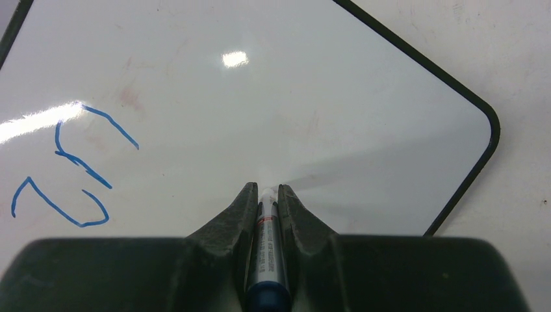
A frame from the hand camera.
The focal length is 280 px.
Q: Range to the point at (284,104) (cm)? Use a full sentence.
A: The point at (284,104) is at a depth of 18 centimeters.
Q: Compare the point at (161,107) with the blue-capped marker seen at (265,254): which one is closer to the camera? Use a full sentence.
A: Measured from the camera, the closer of the point at (161,107) and the blue-capped marker seen at (265,254) is the blue-capped marker seen at (265,254).
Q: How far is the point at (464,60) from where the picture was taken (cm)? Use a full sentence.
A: Measured from the camera, the point at (464,60) is 23 centimeters away.
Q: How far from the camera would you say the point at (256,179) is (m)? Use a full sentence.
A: Along the camera's viewing axis, the point at (256,179) is 0.18 meters out.
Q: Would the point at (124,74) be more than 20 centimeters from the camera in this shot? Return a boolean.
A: False
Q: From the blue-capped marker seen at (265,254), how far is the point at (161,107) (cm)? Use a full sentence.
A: Between the blue-capped marker seen at (265,254) and the point at (161,107), the distance is 12 centimeters.
